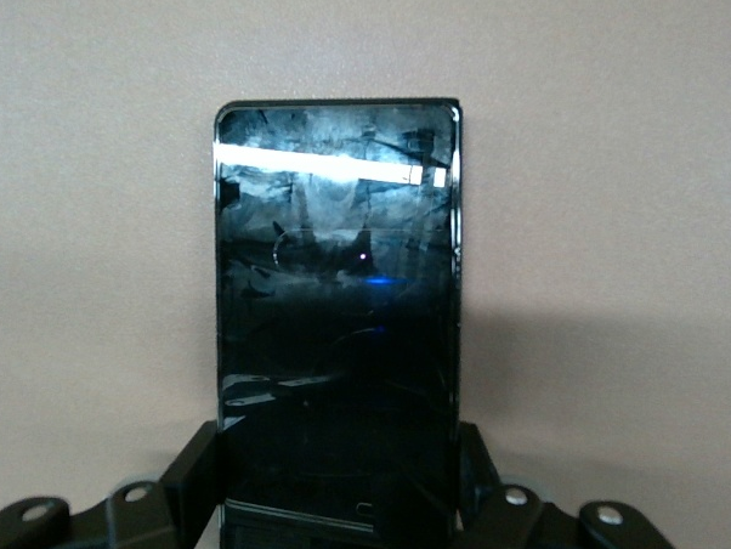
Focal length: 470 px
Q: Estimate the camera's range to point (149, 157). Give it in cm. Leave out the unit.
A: 14.8
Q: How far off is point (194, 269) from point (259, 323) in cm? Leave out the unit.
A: 3.0
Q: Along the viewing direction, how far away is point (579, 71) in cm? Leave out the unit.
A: 13.9
